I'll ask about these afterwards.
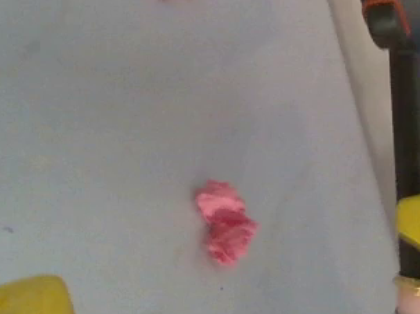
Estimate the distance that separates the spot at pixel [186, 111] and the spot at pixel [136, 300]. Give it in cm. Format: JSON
{"estimate_cm": 15.5}
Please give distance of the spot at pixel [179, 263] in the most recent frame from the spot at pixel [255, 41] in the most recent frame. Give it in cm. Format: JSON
{"estimate_cm": 27.2}
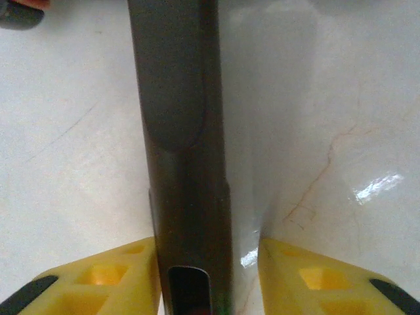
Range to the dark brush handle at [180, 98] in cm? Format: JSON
{"estimate_cm": 6.1}
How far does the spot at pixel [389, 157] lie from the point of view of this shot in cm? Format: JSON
{"estimate_cm": 7.4}
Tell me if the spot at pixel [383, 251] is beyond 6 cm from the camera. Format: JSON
{"estimate": true}
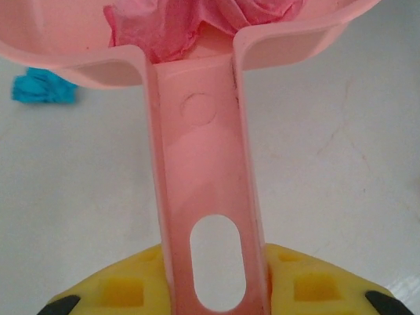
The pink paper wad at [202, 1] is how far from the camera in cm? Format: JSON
{"estimate_cm": 10.6}
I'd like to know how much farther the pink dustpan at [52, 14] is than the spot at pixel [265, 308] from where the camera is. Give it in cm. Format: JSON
{"estimate_cm": 4.8}
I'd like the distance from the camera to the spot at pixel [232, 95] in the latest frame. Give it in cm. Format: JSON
{"estimate_cm": 8.2}
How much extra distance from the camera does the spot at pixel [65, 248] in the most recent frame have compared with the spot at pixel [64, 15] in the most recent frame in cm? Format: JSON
{"estimate_cm": 14.8}
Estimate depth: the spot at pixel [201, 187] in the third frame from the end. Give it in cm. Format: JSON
{"estimate_cm": 43.2}
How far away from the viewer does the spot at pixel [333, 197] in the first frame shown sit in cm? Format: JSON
{"estimate_cm": 61.2}
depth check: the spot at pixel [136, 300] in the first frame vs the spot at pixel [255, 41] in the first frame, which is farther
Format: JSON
{"estimate": "spot at pixel [255, 41] in the first frame"}
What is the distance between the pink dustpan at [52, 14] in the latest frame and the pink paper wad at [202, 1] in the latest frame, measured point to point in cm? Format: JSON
{"estimate_cm": 5.9}
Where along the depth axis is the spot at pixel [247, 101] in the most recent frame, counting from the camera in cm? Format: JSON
{"estimate_cm": 29.9}
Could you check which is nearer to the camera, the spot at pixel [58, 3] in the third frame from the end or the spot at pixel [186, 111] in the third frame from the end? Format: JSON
{"estimate": "spot at pixel [58, 3] in the third frame from the end"}
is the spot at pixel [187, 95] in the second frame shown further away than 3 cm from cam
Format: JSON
{"estimate": true}
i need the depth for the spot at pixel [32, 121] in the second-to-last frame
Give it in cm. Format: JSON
{"estimate_cm": 9.0}
